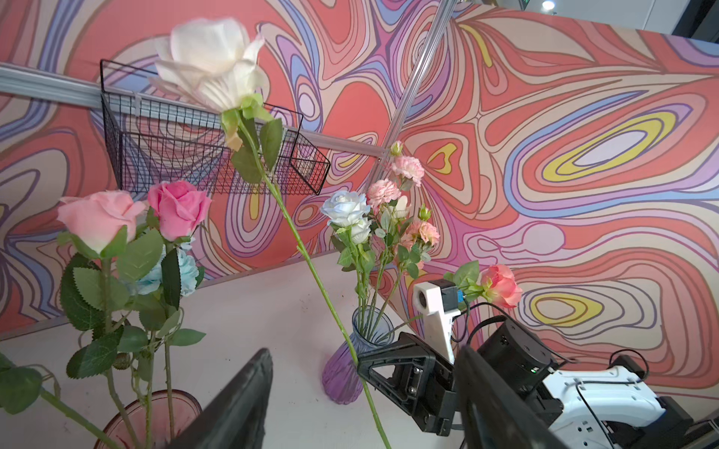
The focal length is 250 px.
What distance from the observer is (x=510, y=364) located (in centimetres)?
29.3

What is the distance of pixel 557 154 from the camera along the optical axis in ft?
2.096

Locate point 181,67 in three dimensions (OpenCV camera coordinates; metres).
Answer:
(-0.121, -0.096, 0.168)

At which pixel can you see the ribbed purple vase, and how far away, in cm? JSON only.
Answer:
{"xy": [338, 381], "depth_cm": 59.5}

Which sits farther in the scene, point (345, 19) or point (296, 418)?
point (345, 19)

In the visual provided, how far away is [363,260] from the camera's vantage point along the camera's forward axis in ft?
1.754

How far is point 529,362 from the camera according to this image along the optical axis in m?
0.283

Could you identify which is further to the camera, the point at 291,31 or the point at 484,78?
the point at 484,78

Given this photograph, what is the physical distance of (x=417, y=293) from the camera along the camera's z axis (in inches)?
12.58

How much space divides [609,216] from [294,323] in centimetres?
84.4

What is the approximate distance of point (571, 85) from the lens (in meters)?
0.610

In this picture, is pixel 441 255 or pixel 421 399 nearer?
pixel 421 399

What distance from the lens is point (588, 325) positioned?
2.068ft

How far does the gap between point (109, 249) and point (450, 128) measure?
84.0 centimetres

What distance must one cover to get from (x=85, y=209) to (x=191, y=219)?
0.075 metres

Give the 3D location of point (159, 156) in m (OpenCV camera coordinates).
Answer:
(-0.425, -0.125, 0.526)

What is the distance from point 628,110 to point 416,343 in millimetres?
681

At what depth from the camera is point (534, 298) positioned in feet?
2.298
